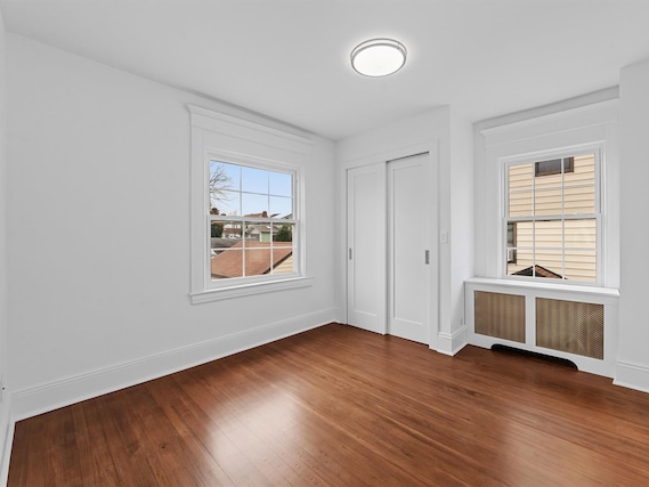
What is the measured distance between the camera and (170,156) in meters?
2.89

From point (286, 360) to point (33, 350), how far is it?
1906 millimetres

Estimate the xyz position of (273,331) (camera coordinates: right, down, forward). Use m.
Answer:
(-0.60, 1.04, 3.67)

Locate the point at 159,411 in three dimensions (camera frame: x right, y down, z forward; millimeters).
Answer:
(-1175, 1199, 2253)

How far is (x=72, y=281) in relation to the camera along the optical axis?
240 centimetres

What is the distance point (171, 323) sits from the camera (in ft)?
9.53

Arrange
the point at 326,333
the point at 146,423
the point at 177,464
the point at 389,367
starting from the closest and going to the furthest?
the point at 177,464
the point at 146,423
the point at 389,367
the point at 326,333

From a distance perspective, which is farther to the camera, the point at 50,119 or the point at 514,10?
the point at 50,119

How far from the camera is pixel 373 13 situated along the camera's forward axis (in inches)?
75.0

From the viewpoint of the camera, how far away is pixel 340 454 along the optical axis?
175 centimetres

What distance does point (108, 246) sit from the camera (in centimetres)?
256

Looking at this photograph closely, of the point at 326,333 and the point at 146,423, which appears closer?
the point at 146,423

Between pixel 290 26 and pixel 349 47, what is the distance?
0.45 m

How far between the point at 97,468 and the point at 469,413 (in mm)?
2273

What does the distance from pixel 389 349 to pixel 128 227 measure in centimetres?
280

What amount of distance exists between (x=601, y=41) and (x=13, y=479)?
4.47 metres

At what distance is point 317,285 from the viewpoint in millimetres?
4229

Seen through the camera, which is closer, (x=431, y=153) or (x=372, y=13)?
(x=372, y=13)

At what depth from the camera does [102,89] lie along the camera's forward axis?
2531 mm

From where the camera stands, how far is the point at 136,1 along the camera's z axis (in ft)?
6.19

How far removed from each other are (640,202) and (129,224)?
4.16m

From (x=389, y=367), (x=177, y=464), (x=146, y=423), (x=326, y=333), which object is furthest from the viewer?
(x=326, y=333)

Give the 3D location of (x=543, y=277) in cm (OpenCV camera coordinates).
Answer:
(242, 38, 324)
